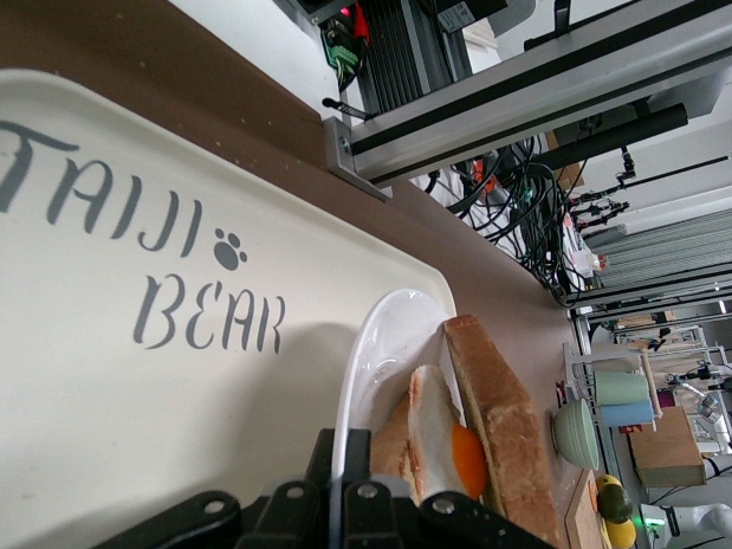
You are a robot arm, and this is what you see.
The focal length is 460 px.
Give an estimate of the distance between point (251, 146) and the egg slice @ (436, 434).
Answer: 7 in
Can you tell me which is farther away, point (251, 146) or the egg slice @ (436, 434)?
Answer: point (251, 146)
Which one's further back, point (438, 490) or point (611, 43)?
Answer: point (611, 43)
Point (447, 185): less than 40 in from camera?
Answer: yes
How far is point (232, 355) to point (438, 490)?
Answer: 4 in
